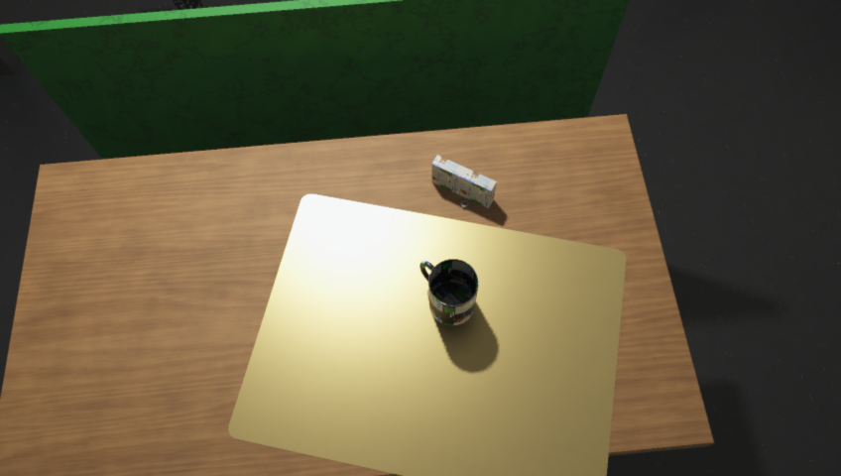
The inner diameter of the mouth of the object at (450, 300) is 77 millimeters.
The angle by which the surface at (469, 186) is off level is 89 degrees.
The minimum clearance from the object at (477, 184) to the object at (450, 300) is 154 millimeters.
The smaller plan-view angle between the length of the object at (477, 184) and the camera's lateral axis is 29 degrees.
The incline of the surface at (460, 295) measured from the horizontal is 0 degrees.
